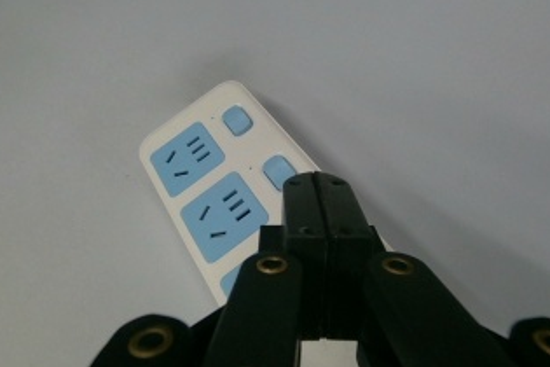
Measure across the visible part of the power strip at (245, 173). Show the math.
Physical size ≈ 6.9 cm
Opposite edges: (176, 226), (292, 139)
Apparent size = √((292 - 176)² + (226 - 139)²) = 145 px
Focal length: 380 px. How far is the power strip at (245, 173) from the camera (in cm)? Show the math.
Depth = focal length × physical size / apparent size = 380 × 6.9 / 145 = 18.1 cm
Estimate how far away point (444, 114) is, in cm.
19.7
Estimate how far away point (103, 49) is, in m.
0.316
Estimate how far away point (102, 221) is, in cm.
23.1
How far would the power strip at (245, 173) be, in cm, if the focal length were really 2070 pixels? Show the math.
Depth = focal length × physical size / apparent size = 2070 × 6.9 / 145 = 98.5 cm
